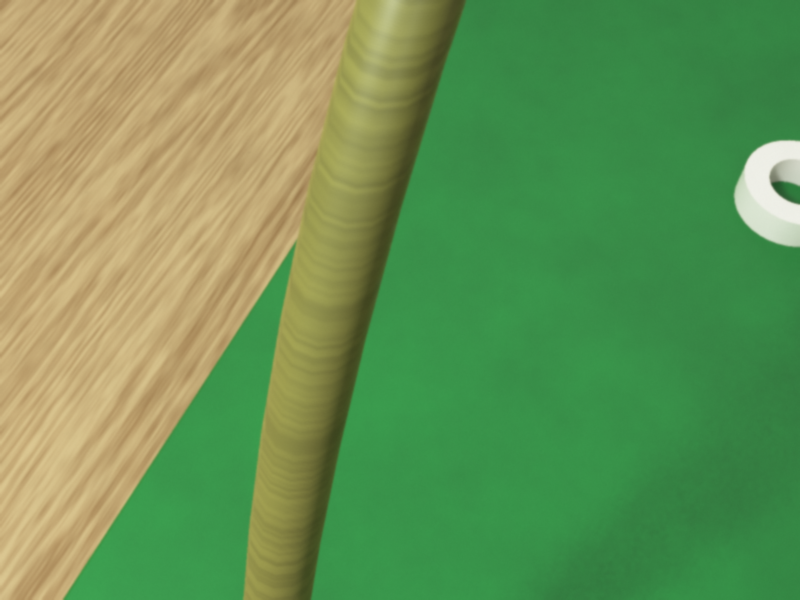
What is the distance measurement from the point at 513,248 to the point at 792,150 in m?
0.164

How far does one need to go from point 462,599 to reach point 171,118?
1156 millimetres

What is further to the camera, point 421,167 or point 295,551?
point 421,167

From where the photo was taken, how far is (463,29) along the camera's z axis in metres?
0.673

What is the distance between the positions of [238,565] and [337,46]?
1.220 meters

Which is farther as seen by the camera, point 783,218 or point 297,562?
point 783,218

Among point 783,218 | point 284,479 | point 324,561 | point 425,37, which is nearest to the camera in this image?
point 425,37

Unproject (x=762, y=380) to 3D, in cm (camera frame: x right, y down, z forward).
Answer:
(17.9, 4.0, 54.7)

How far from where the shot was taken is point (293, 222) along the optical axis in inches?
56.32

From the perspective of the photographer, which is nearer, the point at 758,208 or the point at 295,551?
the point at 295,551

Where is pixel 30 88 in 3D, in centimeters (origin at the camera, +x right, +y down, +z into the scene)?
(-51.3, -29.4, 154.1)

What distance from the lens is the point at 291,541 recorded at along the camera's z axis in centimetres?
20.6

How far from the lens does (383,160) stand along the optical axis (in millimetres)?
155

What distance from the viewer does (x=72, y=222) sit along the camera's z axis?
141.8cm

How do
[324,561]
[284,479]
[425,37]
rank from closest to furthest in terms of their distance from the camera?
[425,37] < [284,479] < [324,561]

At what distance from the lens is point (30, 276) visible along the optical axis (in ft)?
4.498

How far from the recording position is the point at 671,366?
0.549 m

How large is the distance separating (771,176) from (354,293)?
19.47 inches

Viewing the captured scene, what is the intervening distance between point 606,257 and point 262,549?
40.4 centimetres

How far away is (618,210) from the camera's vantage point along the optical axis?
0.602 m

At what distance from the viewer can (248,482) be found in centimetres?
50.8

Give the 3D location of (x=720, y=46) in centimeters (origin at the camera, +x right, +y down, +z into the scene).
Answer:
(19.5, -15.4, 67.3)

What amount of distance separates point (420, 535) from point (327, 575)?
45 mm
